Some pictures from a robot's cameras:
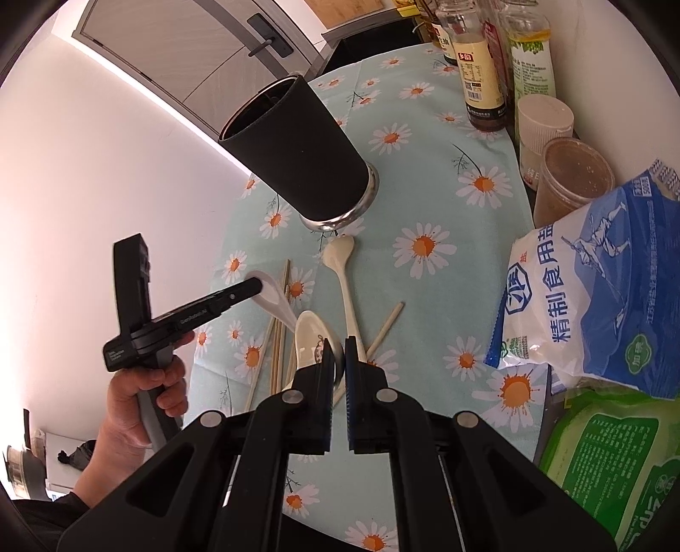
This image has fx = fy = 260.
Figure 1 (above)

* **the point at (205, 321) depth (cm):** 20
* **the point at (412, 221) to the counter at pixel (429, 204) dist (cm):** 3
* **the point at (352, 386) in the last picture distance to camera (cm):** 9
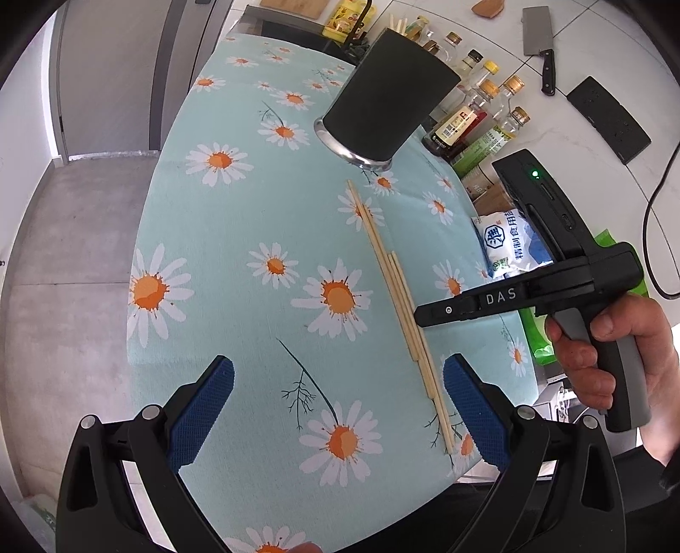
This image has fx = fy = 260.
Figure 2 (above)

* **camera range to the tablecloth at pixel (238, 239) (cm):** 18
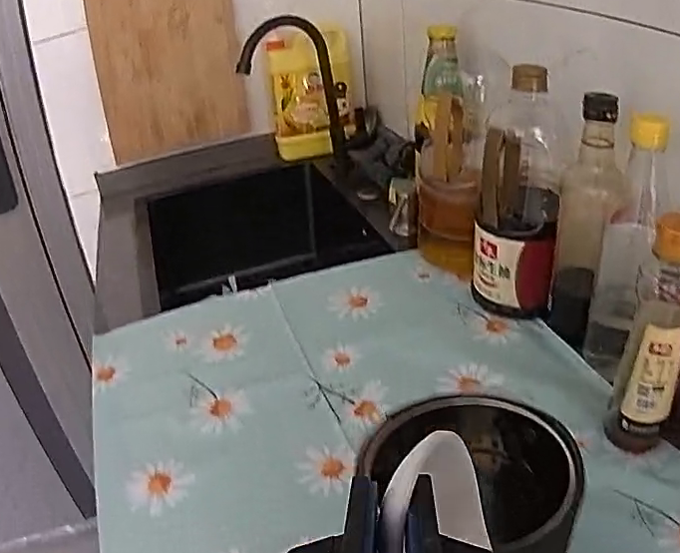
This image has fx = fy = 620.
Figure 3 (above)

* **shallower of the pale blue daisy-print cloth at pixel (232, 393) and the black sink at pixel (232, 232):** pale blue daisy-print cloth
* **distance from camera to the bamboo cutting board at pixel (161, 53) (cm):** 100
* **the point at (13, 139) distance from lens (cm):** 100
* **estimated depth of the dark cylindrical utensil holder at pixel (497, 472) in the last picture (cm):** 32
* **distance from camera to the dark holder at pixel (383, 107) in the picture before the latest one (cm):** 23
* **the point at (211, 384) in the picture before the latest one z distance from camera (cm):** 9
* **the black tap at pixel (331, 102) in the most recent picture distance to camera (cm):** 100
